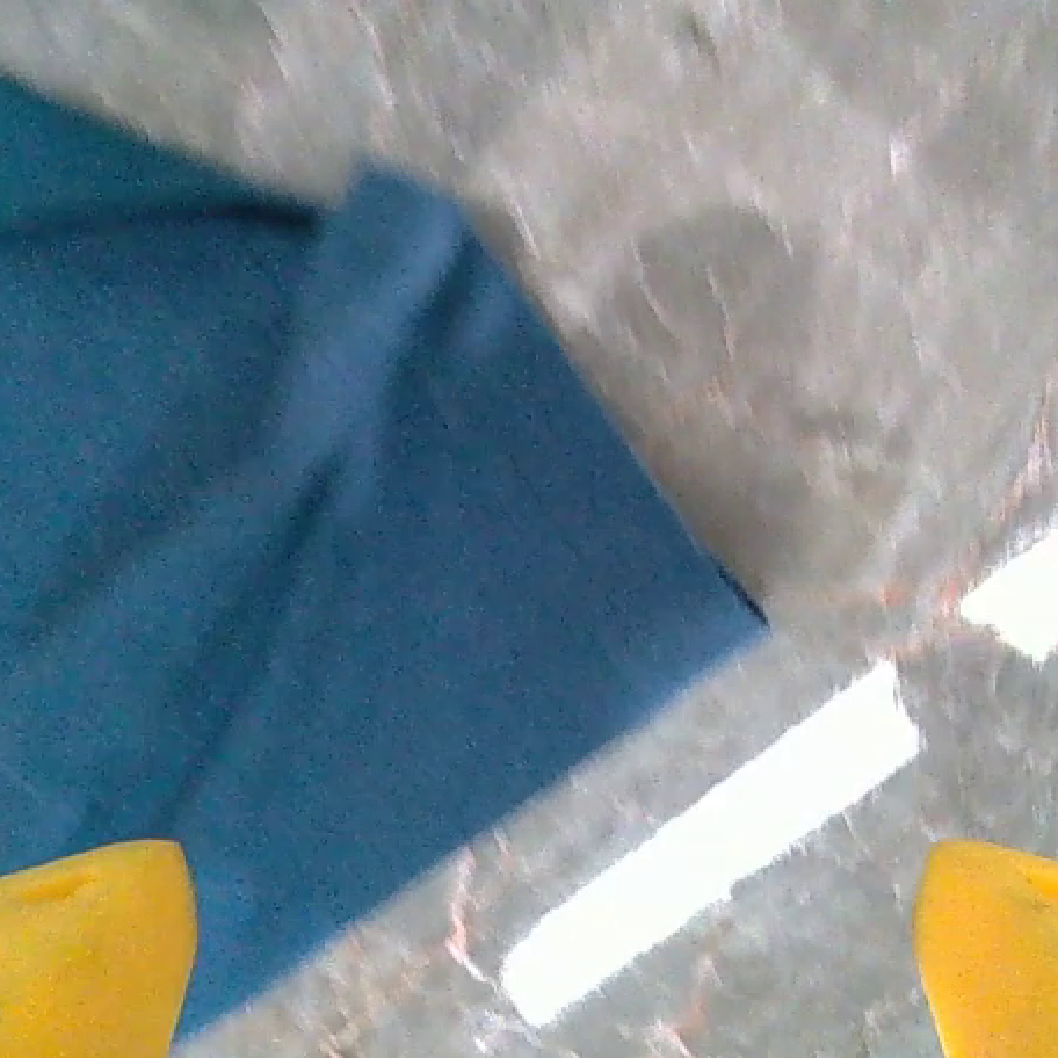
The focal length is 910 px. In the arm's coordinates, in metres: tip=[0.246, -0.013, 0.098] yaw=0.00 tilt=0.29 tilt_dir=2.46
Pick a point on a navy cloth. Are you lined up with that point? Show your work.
Navy cloth: pixel (228, 532)
Spot straight below the gripper: (653, 608)
Error right in the image ≈ -0.087 m
Error up in the image ≈ 0.011 m
Image right, in the arm's axes = (cos(yaw), sin(yaw)) = (cos(0.00), sin(0.00)) = (1.000, 0.000)
Image up, in the arm's axes = (-sin(yaw), cos(yaw)) = (0.000, 1.000)
Move = error right × image right + error up × image up = -0.087 × (1.000, 0.000) + 0.011 × (0.000, 1.000) = (-0.087, 0.011) m
Goal = tip + move = (0.246, -0.013) + (-0.087, 0.011) = (0.159, -0.002) m
Length of the move = √((-0.087)² + 0.011²) = 0.088 m
Lined up (within 0.02 m)? 0.088 ≥ 0.02, so no
